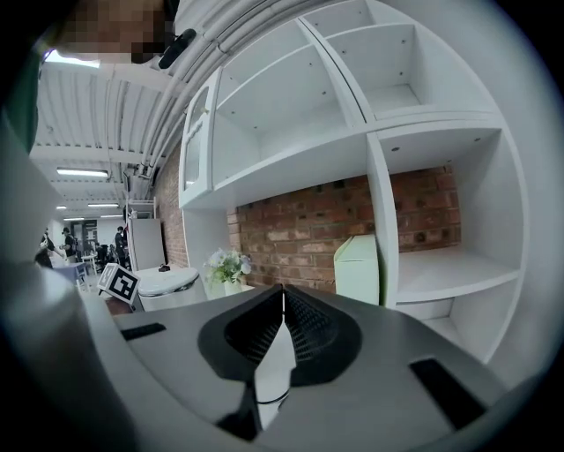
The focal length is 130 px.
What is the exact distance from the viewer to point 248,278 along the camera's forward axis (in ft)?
2.491

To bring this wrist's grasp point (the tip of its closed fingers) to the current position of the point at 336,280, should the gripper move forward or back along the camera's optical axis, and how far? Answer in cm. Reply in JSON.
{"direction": "forward", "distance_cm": 7.9}

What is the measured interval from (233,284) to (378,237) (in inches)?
20.83

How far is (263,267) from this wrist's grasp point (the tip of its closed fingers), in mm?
626

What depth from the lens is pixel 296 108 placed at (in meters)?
0.429

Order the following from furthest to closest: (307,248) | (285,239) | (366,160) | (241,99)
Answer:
(285,239) > (307,248) > (241,99) > (366,160)

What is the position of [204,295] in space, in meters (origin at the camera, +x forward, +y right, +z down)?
(0.231, -0.163, 0.154)

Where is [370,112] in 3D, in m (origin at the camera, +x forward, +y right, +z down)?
(0.152, 0.137, -0.170)

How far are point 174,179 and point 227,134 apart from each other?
1733 millimetres

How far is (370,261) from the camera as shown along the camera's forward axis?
0.537 ft

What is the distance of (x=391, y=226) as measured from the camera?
0.498ft

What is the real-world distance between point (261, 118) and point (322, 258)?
633 mm

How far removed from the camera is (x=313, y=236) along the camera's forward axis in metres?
0.540

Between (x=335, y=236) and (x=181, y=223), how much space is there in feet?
5.478

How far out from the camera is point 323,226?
1.691 feet

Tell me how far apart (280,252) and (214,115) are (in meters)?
0.635

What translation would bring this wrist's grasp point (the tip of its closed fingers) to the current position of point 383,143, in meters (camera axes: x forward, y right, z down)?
(0.056, 0.164, -0.174)

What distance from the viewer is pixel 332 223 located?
0.496 metres

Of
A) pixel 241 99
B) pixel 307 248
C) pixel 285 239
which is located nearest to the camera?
pixel 241 99

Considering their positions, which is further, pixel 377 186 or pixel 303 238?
pixel 303 238

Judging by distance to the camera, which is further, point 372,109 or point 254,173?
point 254,173

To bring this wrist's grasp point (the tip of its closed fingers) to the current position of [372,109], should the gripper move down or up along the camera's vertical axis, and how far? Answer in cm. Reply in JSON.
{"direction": "up", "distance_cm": 22.9}

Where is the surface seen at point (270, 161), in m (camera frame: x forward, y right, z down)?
(0.256, -0.026, -0.121)

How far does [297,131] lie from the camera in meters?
0.474

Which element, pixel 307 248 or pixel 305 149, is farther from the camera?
pixel 307 248

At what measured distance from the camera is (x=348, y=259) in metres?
0.180

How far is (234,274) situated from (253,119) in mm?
622
